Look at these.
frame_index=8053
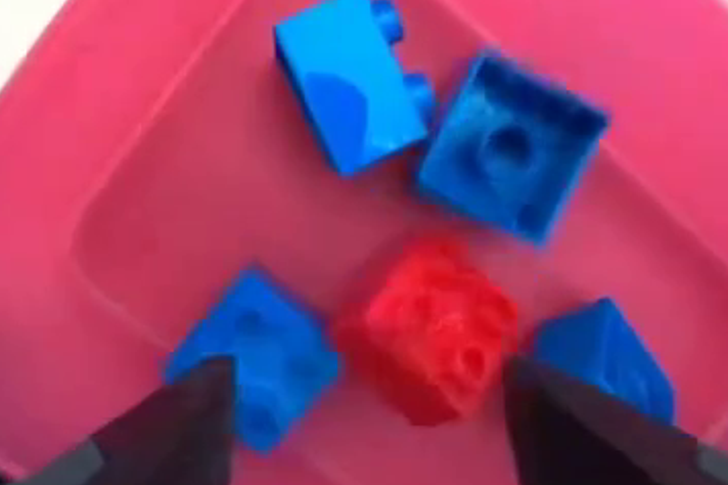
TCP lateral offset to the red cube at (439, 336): Right 18mm.
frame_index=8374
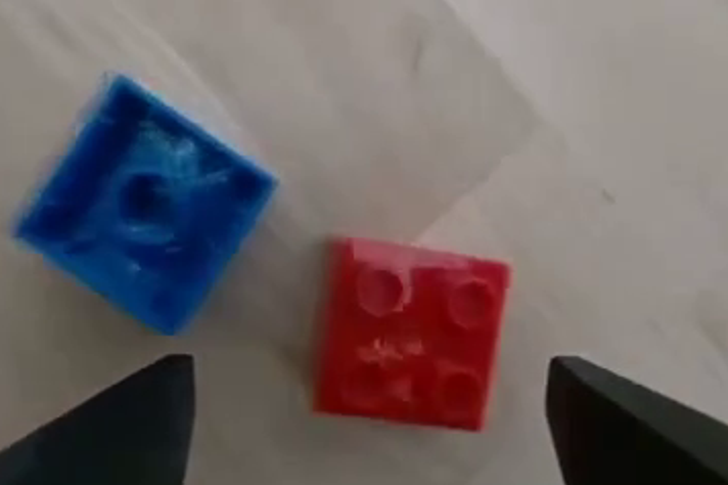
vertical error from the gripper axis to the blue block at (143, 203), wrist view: Up 26mm.
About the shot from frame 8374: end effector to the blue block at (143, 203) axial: 13mm.
